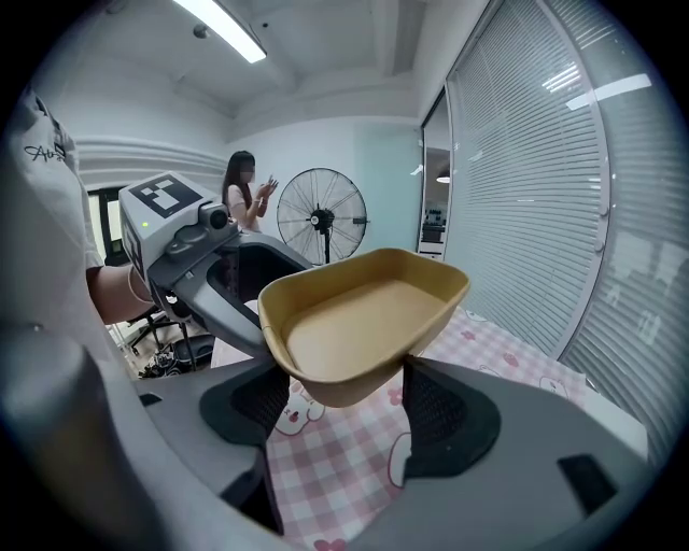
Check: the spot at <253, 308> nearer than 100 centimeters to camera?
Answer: Yep.
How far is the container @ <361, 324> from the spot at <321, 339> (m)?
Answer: 0.032 meters.
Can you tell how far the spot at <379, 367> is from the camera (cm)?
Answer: 7.2 centimeters.
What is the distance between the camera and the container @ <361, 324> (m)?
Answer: 0.122 meters.
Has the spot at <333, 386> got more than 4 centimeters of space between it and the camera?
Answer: Yep.
